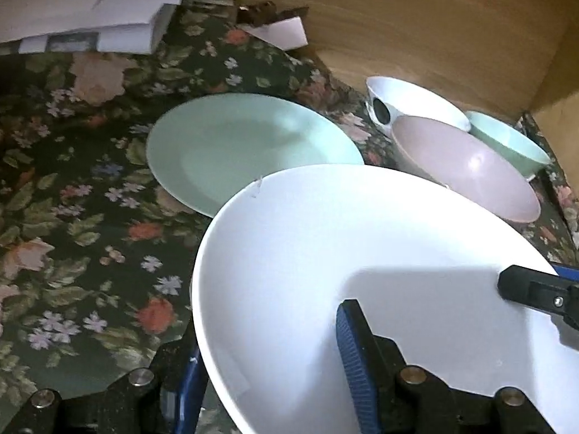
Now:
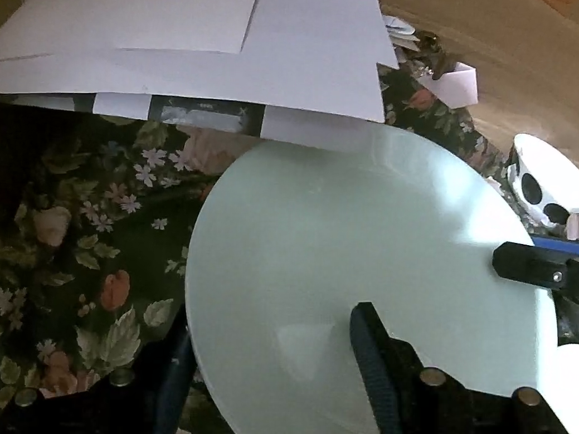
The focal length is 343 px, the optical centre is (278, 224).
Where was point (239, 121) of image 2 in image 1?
[87, 44]
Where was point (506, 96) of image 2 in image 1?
[358, 45]
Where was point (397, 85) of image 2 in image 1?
[212, 28]
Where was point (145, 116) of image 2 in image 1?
[44, 49]
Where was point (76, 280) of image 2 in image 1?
[1, 171]
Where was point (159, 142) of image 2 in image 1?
[61, 84]
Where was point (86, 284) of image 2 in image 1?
[7, 175]
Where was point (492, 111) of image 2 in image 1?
[345, 60]
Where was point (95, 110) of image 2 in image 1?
[20, 51]
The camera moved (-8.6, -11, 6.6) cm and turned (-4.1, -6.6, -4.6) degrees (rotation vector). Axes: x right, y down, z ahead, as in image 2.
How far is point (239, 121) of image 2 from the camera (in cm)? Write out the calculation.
In image 1: (87, 44)
Lens distortion: too large to triangulate
Estimated depth ≈ 12.5 cm
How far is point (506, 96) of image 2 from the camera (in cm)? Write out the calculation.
In image 1: (358, 45)
Lens distortion: too large to triangulate
Estimated depth ≈ 30.0 cm
